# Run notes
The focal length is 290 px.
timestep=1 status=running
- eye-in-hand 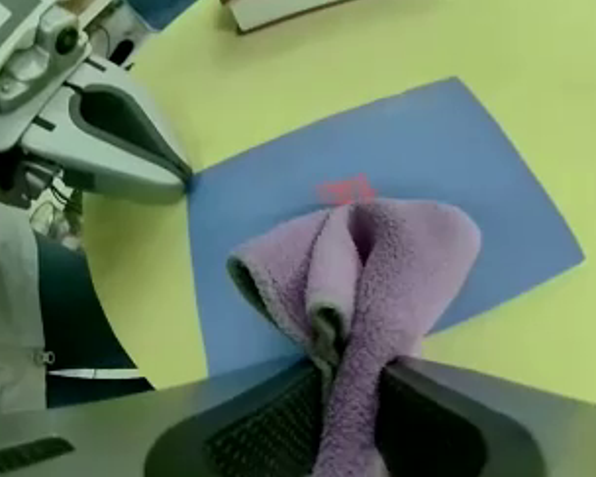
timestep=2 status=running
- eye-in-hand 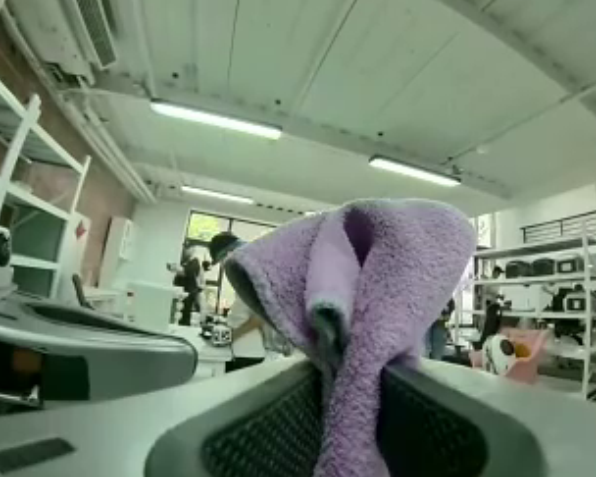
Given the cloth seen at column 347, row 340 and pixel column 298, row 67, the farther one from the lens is pixel column 298, row 67.
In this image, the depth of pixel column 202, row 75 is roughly 275.7 cm.
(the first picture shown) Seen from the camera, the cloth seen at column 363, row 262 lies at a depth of 11.2 cm.
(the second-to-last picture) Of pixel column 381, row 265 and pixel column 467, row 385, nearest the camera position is pixel column 467, row 385.
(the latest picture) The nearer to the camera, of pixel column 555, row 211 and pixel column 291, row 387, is pixel column 291, row 387.
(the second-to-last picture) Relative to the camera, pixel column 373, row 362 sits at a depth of 9.5 cm.
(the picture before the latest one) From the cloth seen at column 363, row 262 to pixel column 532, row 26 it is 27.9 cm.
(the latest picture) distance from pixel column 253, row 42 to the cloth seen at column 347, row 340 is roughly 276.7 cm
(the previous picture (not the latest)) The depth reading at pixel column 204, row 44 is 29.2 cm.
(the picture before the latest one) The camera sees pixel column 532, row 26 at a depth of 17.4 cm.
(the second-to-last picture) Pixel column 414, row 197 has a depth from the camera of 16.1 cm.
